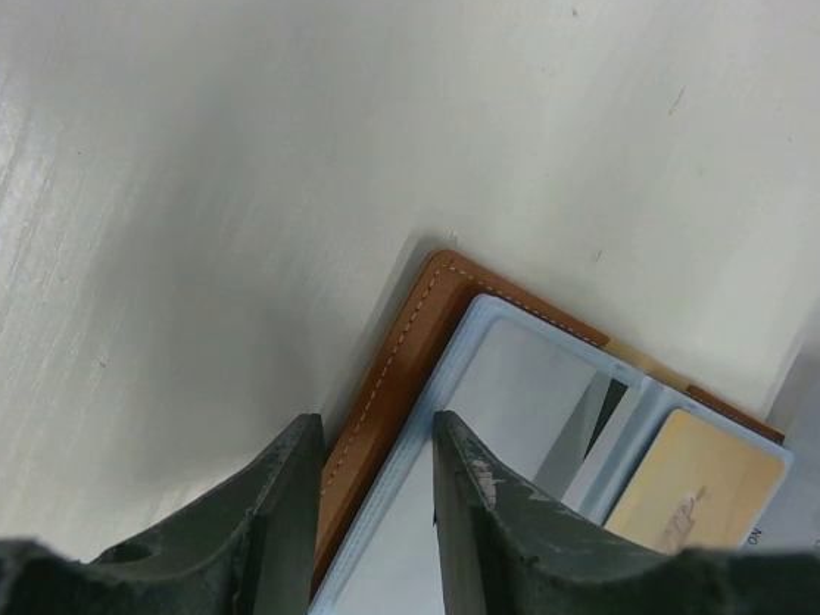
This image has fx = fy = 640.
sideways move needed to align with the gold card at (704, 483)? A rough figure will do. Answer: right: 4 inches
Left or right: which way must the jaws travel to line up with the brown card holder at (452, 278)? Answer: right
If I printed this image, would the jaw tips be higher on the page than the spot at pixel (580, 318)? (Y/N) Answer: N
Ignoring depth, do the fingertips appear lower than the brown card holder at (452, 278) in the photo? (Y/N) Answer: Y
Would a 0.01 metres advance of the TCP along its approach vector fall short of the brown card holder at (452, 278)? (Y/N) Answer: Y
